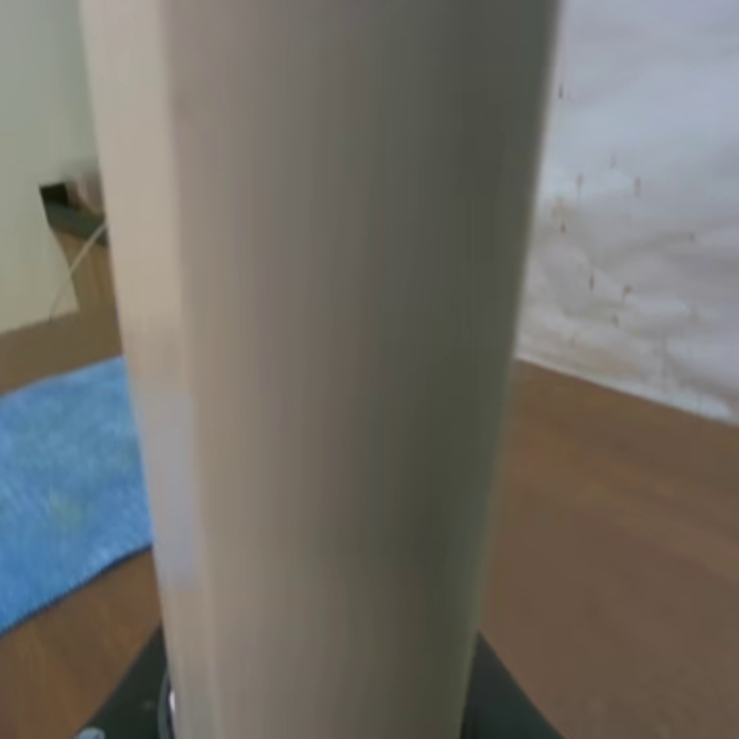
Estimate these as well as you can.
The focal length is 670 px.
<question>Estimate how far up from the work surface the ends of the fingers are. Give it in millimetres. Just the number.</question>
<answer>185</answer>
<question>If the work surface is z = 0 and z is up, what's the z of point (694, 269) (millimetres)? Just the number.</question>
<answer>96</answer>
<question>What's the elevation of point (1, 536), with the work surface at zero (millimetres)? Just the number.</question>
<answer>0</answer>
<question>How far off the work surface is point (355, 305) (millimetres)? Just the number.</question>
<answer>240</answer>
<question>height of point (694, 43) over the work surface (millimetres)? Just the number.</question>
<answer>229</answer>
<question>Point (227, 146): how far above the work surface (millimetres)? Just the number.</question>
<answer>251</answer>
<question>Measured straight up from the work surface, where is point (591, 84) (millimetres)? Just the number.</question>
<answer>209</answer>
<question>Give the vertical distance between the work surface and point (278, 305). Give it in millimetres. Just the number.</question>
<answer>240</answer>
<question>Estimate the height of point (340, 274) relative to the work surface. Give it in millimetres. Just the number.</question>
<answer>242</answer>
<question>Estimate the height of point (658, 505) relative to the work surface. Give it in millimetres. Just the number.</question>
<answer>0</answer>
